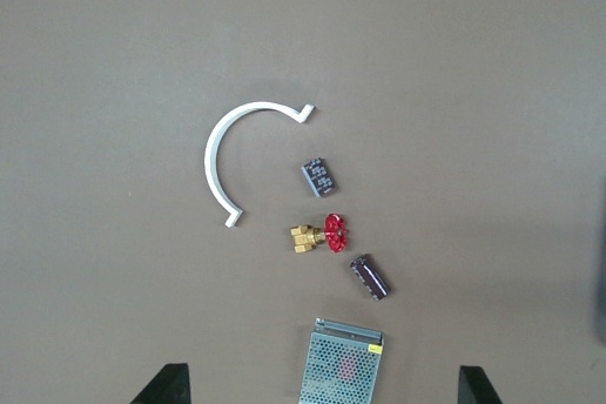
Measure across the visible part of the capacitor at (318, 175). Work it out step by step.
Actual size ~ 5.0 cm
Edges: (310, 161), (328, 194)
Size in pixels = sqrt((328 - 310)**2 + (194 - 161)**2) = 38 px
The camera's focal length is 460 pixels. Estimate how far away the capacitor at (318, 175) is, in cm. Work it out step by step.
Distance from the camera = focal length * actual size / size in pixels = 460 * 5.0 / 38 = 60.5 cm
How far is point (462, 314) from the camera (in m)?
0.646
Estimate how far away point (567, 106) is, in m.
0.601
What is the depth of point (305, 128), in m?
0.622
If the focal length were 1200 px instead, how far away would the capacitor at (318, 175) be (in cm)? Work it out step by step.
Distance from the camera = focal length * actual size / size in pixels = 1200 * 5.0 / 38 = 157.9 cm
